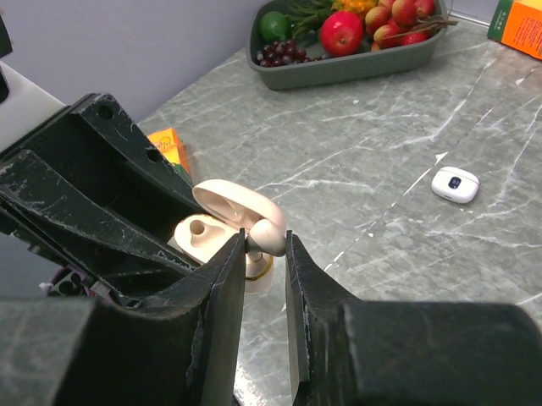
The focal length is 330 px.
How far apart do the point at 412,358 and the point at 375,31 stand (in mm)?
674

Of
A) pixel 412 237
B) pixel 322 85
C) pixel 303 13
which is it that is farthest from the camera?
pixel 303 13

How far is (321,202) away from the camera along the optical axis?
1.594 feet

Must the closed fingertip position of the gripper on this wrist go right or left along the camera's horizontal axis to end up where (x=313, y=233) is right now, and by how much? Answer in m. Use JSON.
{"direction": "right", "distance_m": 0.056}

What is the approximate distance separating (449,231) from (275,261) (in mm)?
227

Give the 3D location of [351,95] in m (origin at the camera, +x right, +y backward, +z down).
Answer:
(0.133, -0.590, -0.189)

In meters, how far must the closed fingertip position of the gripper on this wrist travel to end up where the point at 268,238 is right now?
0.007

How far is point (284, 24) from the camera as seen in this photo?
66.7 centimetres

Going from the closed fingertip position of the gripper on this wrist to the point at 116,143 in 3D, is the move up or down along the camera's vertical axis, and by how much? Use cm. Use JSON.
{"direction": "up", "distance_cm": 4.9}

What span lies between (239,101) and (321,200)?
289mm

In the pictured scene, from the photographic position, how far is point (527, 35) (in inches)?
20.77

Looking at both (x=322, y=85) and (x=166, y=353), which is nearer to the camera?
(x=166, y=353)

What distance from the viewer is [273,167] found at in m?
0.542

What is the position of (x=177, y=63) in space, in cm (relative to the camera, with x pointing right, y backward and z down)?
(-21.4, -71.1, -29.7)

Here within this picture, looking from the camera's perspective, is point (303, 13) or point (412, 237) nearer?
point (412, 237)

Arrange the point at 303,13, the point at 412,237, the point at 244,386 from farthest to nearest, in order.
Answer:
the point at 303,13 > the point at 412,237 > the point at 244,386

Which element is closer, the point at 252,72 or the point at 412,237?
the point at 412,237

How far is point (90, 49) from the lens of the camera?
594mm

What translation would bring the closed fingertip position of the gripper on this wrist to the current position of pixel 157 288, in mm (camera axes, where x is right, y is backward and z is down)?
(-63, -42, 32)

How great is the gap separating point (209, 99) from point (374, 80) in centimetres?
32.4

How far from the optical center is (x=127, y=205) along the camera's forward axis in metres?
0.200

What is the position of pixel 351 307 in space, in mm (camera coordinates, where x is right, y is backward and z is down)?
(8, -37, 12)

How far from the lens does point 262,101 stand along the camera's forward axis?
0.636 m

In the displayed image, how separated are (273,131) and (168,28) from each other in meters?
0.317

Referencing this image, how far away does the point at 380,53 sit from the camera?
1.765ft

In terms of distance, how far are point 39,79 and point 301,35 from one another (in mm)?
485

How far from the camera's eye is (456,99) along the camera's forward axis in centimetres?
53.1
